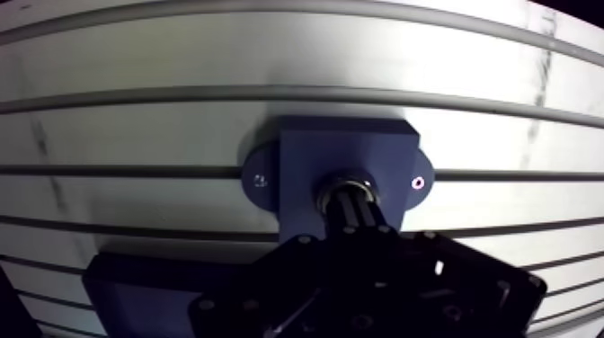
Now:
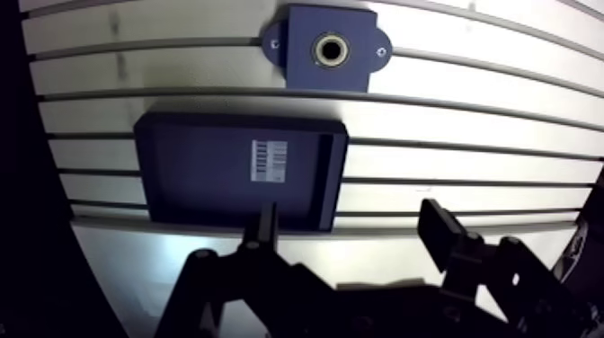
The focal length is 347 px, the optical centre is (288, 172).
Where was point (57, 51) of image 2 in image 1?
out of view
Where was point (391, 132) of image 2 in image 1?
hidden
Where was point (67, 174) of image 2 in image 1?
[26, 296]
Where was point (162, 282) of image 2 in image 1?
out of view
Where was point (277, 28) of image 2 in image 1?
[263, 157]
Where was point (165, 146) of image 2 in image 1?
[129, 291]
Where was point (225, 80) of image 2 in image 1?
[194, 222]
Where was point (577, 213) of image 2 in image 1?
out of view
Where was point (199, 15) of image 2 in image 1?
[148, 134]
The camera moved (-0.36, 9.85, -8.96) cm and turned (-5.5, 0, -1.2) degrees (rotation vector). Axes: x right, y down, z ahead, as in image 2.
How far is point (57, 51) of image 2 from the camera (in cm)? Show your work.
Same point in image 1: out of view, so can't triangulate
Depth: about 29.4 cm
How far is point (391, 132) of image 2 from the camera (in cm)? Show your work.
Same point in image 1: hidden, so can't triangulate
Depth: about 35.2 cm
